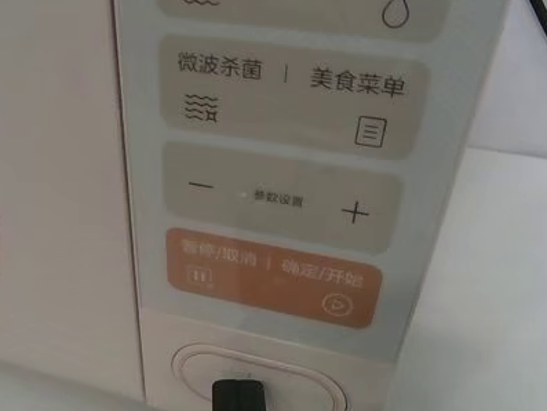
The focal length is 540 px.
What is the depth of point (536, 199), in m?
0.352
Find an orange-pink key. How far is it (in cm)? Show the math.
Pixel: (272, 277)
Opposite edges: (168, 256), (378, 300)
Apparent span = sqrt((378 - 168)^2 + (300 - 256)^2) = 215 px
Actual span: about 5.9 cm
Distance = focal length * actual span / apparent span = 540 * 5.9 / 215 = 14.8 cm
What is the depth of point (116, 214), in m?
0.153
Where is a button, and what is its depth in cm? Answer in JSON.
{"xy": [298, 396], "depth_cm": 17.1}
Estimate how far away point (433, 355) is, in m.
0.243
